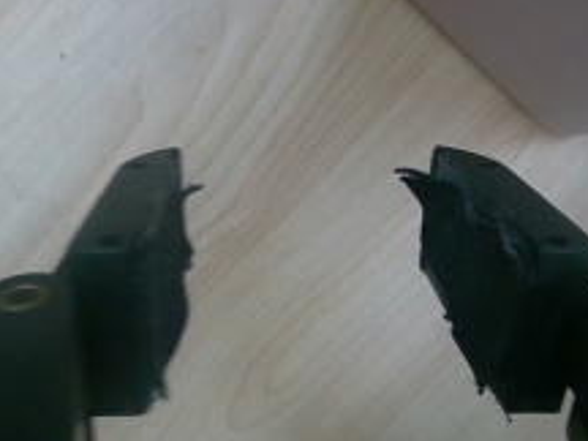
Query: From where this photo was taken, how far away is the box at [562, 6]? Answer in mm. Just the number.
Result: 167
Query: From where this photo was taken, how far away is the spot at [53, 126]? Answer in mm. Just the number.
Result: 239
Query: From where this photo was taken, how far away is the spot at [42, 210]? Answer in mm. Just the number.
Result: 239
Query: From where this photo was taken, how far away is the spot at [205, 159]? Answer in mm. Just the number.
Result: 241
